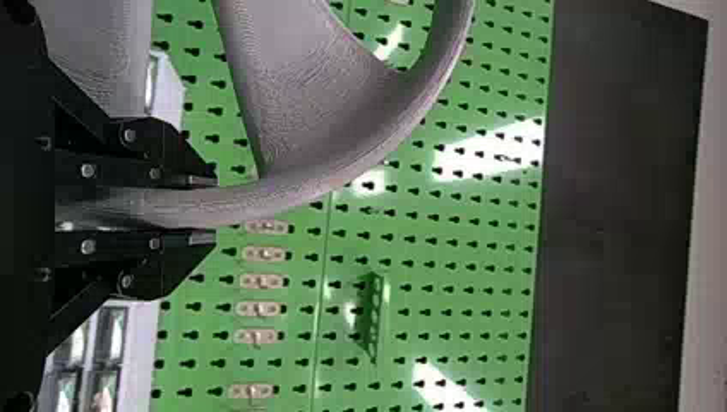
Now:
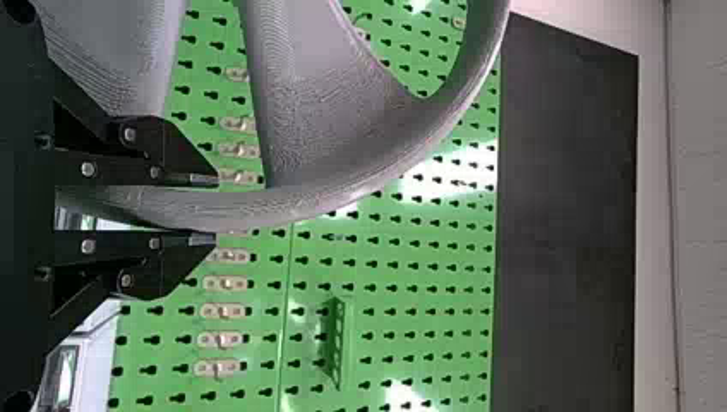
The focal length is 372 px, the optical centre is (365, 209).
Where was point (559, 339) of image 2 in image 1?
[602, 324]
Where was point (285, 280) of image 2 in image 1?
[322, 253]
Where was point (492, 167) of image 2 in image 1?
[539, 141]
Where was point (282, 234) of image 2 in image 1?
[319, 206]
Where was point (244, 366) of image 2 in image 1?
[281, 336]
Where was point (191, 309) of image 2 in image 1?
[230, 278]
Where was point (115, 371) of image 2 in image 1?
[160, 334]
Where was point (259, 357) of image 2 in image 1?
[296, 328]
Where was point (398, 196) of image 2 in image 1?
[438, 170]
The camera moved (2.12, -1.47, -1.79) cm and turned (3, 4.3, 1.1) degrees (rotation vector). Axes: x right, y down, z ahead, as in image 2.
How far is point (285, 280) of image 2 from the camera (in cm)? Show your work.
Match in image 1: (322, 253)
Lens distortion: small
With the camera's turn undone = (322, 253) rotated by (-3, -4.3, -1.1) degrees = (294, 275)
Parallax in x = 294 - 285 = 9 px, too small to triangulate
Depth by eye ≈ 70.4 cm
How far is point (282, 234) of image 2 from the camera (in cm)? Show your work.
Match in image 1: (319, 206)
Lens distortion: small
With the camera's turn undone = (319, 206) rotated by (-3, -4.3, -1.1) degrees = (290, 227)
Parallax in x = 290 - 282 = 8 px, too small to triangulate
Depth by eye ≈ 71.7 cm
